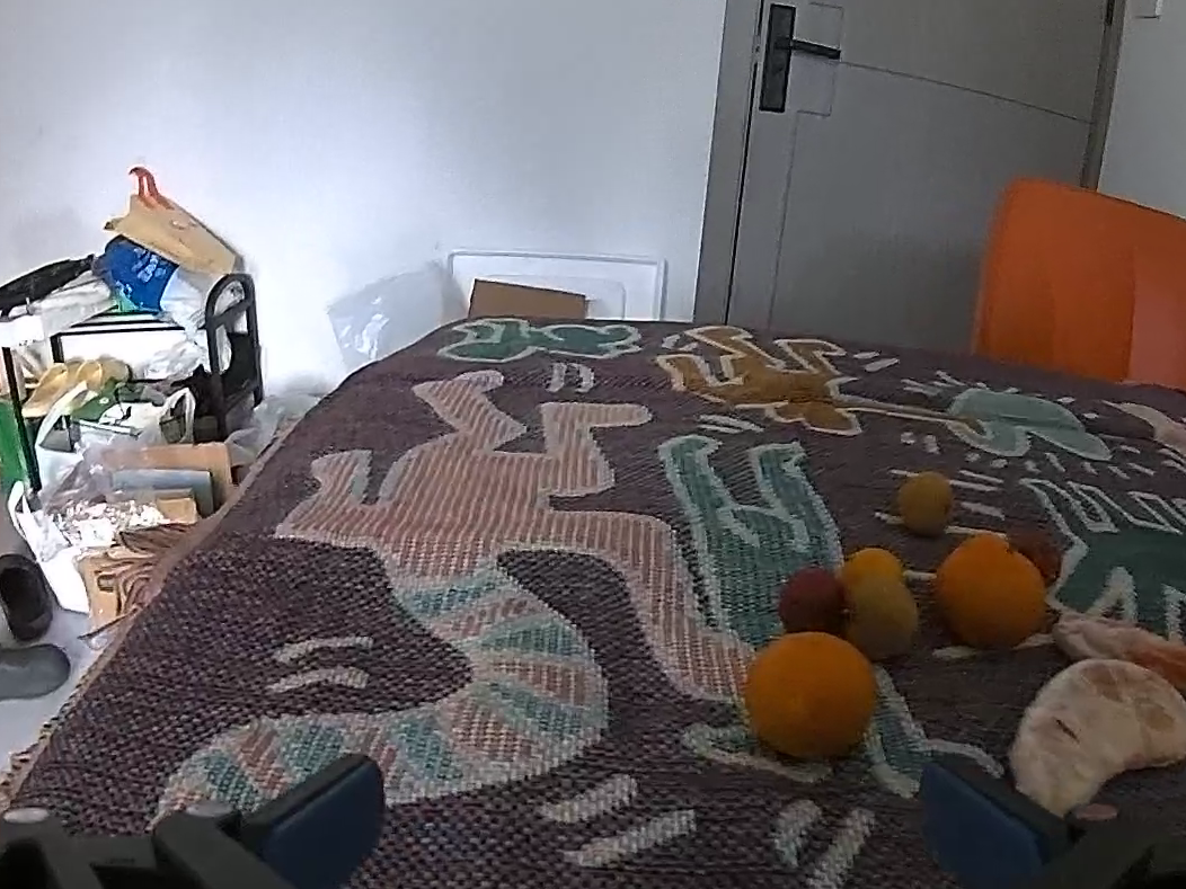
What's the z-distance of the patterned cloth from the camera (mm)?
300
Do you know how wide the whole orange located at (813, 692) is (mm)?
38
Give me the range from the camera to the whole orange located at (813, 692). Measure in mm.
227
